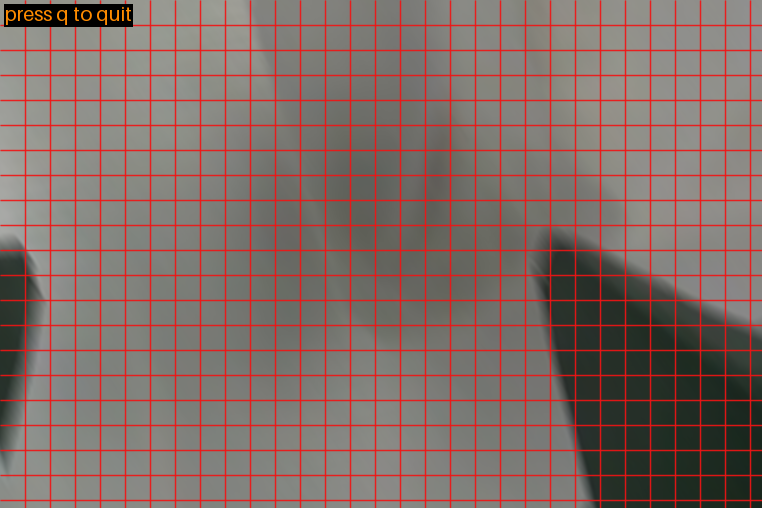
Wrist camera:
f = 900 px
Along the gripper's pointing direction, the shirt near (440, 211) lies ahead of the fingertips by 2.3 inches.
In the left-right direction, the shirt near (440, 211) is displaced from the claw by 1.5 inches right.
